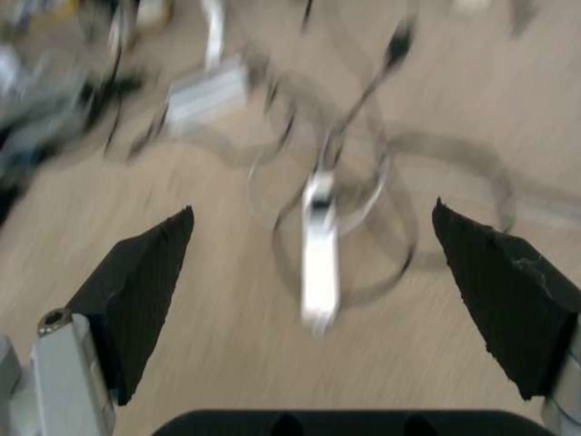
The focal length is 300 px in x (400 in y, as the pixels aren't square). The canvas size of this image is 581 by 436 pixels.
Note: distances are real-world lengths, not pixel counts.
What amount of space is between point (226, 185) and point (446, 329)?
0.514 metres

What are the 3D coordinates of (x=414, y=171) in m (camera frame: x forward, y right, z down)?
(0.628, 0.264, -0.077)

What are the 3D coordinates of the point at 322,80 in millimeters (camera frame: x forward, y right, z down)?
(912, 96, -322)

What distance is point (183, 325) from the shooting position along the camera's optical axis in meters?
0.528

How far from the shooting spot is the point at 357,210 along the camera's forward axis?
1.925 ft

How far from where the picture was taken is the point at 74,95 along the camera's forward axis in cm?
97.7

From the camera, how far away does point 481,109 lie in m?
0.697

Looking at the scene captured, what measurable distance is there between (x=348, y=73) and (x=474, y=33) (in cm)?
39.4

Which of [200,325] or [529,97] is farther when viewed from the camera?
[529,97]

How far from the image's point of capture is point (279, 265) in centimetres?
55.9

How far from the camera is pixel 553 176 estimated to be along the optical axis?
553 mm

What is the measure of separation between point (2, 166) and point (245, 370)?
98.9 cm

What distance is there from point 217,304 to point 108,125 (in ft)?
2.568

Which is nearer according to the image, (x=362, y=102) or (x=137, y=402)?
(x=137, y=402)

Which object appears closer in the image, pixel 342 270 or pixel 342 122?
pixel 342 270

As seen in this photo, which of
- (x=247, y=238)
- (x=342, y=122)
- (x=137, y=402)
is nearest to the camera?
(x=137, y=402)

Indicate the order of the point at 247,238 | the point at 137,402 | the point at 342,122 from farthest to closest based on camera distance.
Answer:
the point at 342,122
the point at 247,238
the point at 137,402

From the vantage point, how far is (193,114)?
35.31 inches

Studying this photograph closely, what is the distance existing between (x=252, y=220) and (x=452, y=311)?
1.300 feet

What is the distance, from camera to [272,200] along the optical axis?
2.161 feet

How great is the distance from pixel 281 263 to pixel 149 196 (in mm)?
409

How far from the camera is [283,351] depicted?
0.467m

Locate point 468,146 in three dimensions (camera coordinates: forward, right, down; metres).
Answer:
(0.638, 0.385, -0.120)
